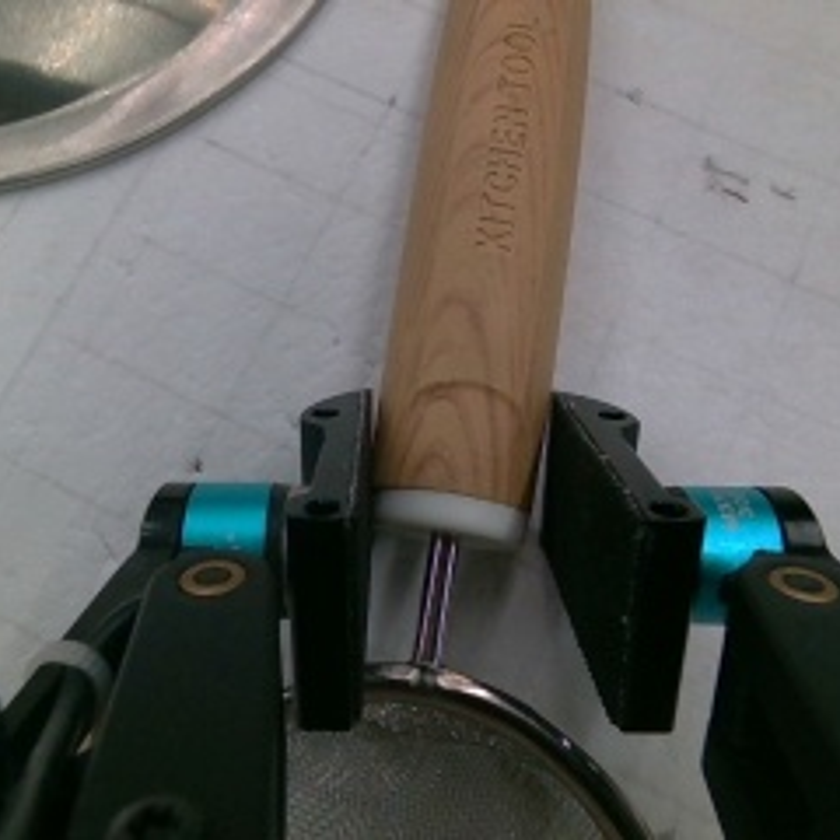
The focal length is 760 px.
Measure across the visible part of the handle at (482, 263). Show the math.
Physical size ≈ 2.2 cm
Opposite edges: (405, 253), (564, 275)
Size in pixels = √((564 - 405)² + (275 - 253)²) = 161 px
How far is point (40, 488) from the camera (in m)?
0.11
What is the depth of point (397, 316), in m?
0.10
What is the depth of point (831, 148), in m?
0.12
